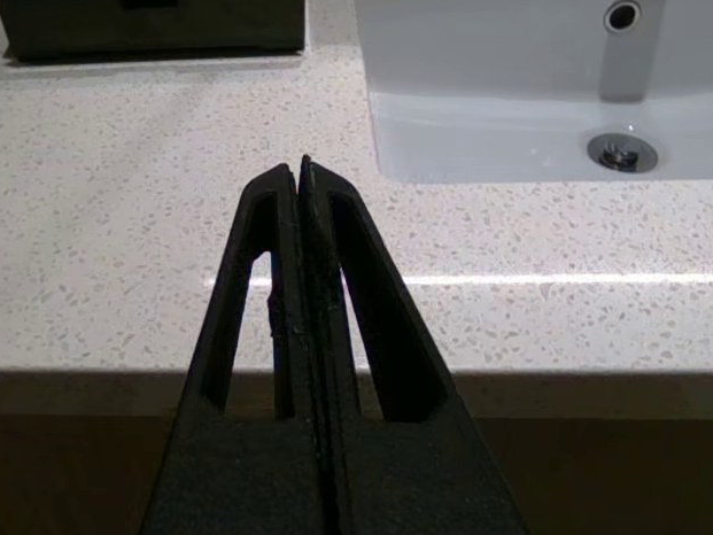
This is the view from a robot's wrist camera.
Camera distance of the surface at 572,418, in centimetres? 37.7 centimetres
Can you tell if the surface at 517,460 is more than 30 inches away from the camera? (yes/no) no
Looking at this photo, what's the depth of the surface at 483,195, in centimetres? 42.8 centimetres
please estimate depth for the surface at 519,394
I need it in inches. 14.2 inches
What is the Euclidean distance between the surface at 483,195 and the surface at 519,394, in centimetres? 11.9 centimetres
